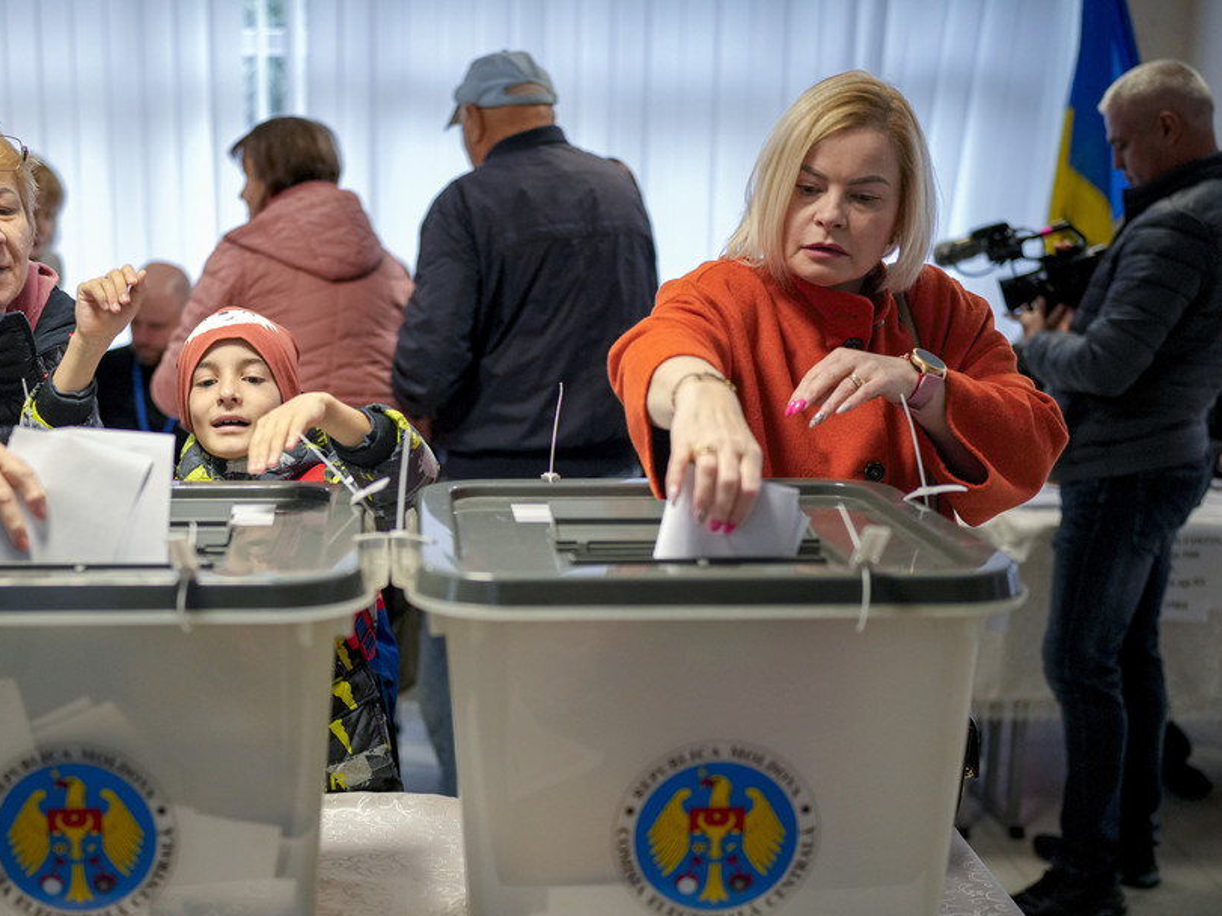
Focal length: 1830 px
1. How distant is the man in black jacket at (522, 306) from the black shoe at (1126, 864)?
about 169.1 cm
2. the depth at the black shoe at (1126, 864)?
about 371.0 cm
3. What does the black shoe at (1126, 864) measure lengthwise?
about 27.3 cm
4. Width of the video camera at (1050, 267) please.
about 16.4 cm
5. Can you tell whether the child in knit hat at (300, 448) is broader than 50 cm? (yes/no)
no
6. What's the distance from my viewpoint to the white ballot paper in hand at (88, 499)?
about 179.2 cm
